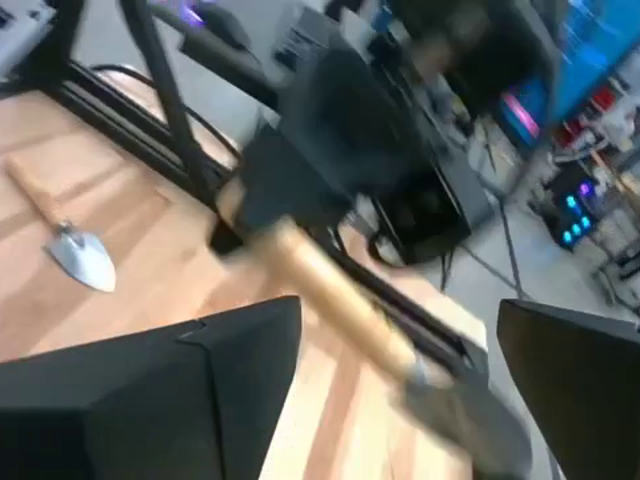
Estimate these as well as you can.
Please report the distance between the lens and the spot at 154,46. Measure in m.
0.517 meters

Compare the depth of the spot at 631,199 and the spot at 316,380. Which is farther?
the spot at 631,199

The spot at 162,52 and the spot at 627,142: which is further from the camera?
the spot at 627,142

